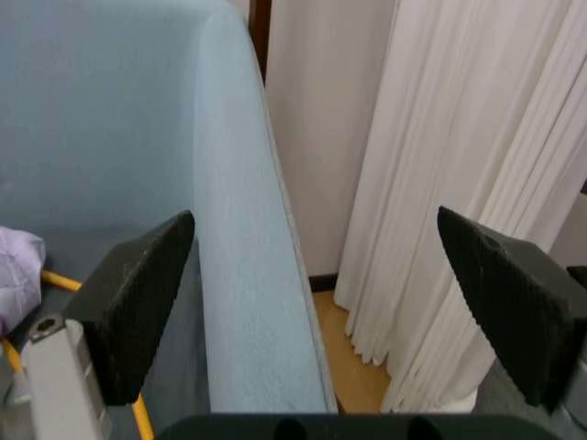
Input: What's the distance to the surface at (222, 114) from the camera position in mm? Tell me briefly.
Output: 441 millimetres, roughly.
Input: What's the camera depth reading for the surface at (394, 20) in mm? Tell me briefly.
Output: 807 millimetres from the camera.
Input: What distance separates the surface at (426, 379) from the camera in mm? Answer in a sentence.
Output: I'd say 794 millimetres.
Input: Along the viewing direction, how far away is the surface at (322, 207) in mm? Tell me briefly.
Output: Somewhere near 1037 millimetres.
Input: What's the length of the vector from the surface at (441, 327) to the surface at (394, 20) in mm? Tell me briefly.
Output: Close to 623 millimetres.
Input: How much distance separates the camera from the surface at (441, 327) in mm? Tell me briefly.
Output: Roughly 736 millimetres from the viewpoint.
Input: what depth is the surface at (410, 181) at
Report lengths in mm. Tell me briefly.
Output: 763 millimetres, roughly.
Input: From the camera, how far is the surface at (424, 136) in mm? Tell me briefly.
Output: Roughly 718 millimetres from the viewpoint.
